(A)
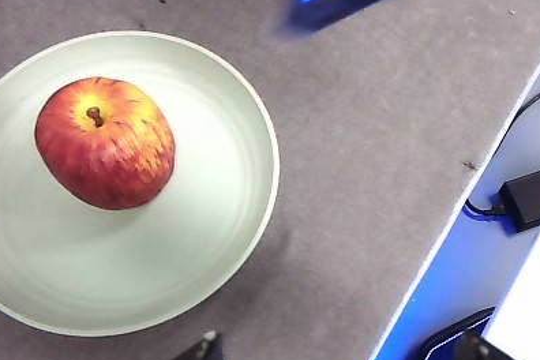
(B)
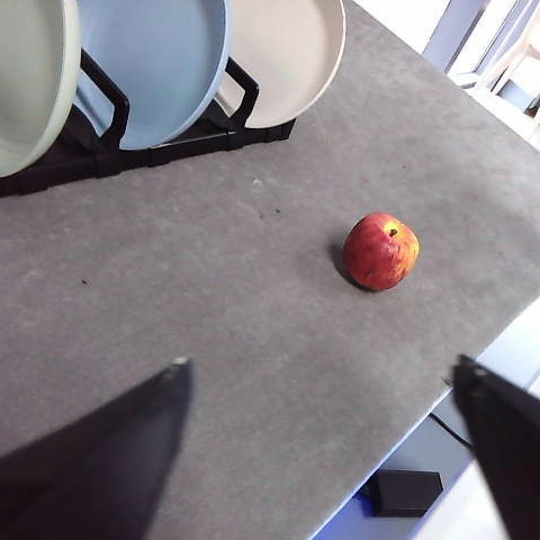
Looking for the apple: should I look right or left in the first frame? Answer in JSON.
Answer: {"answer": "left"}
